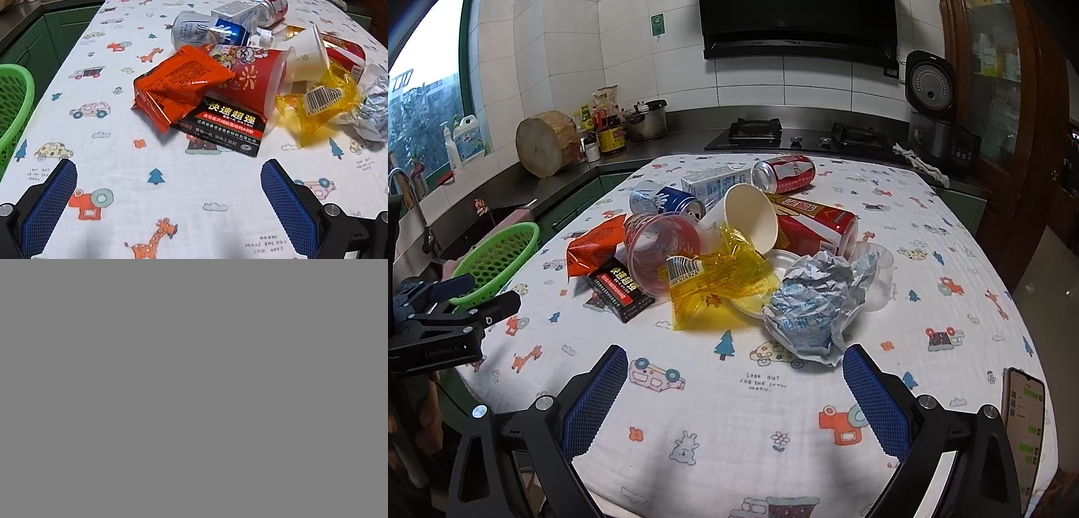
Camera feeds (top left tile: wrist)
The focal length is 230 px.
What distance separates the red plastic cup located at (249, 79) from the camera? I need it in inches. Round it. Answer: I'd say 9 in.
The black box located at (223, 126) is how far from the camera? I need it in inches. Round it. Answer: The depth is 9 in.
